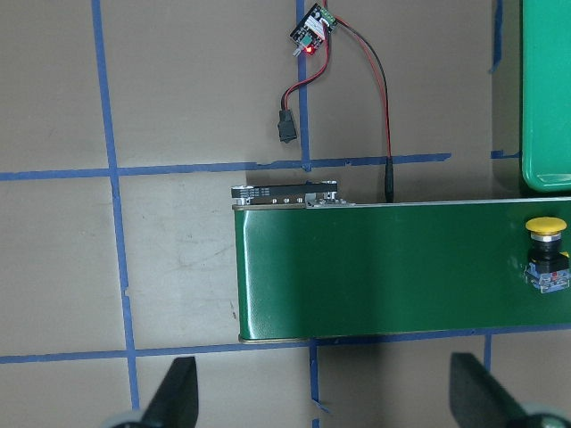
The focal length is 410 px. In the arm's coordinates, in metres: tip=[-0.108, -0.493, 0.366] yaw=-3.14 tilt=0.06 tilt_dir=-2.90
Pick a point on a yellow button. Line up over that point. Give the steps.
Yellow button: at (542, 225)
Spot straight below the gripper: (286, 240)
Offset right in the image ≈ 0.287 m
Offset up in the image ≈ 0.012 m
Image right, in the arm's axes = (cos(yaw), sin(yaw)) = (cos(-3.14), sin(-3.14)) = (-1.000, -0.002)
Image up, in the arm's axes = (-sin(yaw), cos(yaw)) = (0.002, -1.000)
Move = offset right * image right + offset up * image up = 0.287 * (-1.000, -0.002) + 0.012 * (0.002, -1.000) = (-0.287, -0.013) m
New position = tip + move = (-0.108, -0.493) + (-0.287, -0.013) = (-0.395, -0.506) m
Length of the move = sqrt((-0.287)^2 + (-0.013)^2) = 0.287 m
Lined up already (within 0.02 m)? 0.287 >= 0.02, so no
